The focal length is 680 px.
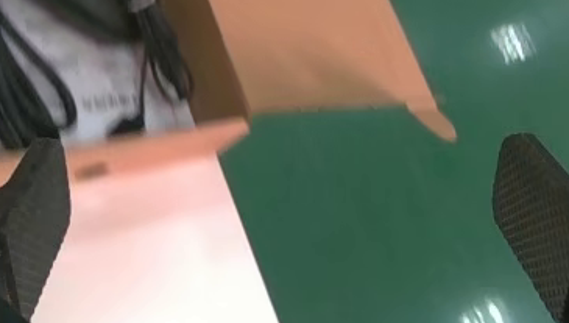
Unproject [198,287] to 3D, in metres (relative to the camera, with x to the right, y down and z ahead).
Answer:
(-0.051, 0.073, 0.399)

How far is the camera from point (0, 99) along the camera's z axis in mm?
347

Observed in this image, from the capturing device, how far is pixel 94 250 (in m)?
0.368

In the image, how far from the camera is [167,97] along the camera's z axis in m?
0.419

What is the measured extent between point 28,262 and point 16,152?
25.1 centimetres

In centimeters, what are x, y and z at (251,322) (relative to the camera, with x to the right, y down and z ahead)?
(-2.0, 9.6, 41.4)

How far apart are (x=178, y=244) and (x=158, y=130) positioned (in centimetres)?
6.9

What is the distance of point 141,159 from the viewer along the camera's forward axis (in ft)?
1.235

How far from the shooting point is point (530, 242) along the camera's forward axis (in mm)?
136

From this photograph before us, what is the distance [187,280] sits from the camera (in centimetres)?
39.7

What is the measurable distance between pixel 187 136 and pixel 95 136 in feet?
0.181

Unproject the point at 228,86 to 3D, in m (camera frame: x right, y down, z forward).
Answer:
(-0.034, -0.045, 0.407)

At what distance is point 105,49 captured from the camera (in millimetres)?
404

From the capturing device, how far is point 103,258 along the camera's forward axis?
37.0 centimetres

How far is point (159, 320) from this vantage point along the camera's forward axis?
37.8cm
